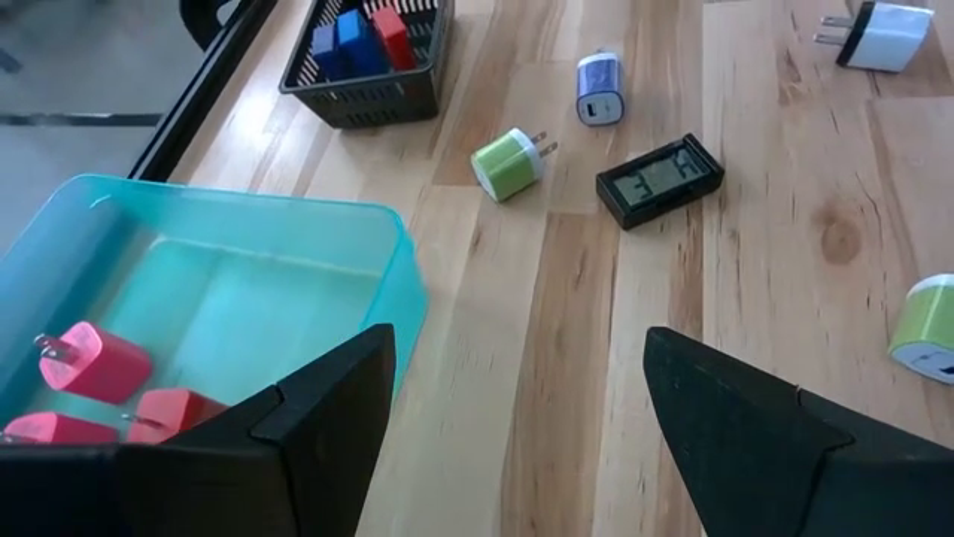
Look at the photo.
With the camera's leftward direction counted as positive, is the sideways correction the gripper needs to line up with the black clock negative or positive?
Negative

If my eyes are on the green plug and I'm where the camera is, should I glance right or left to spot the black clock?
Right

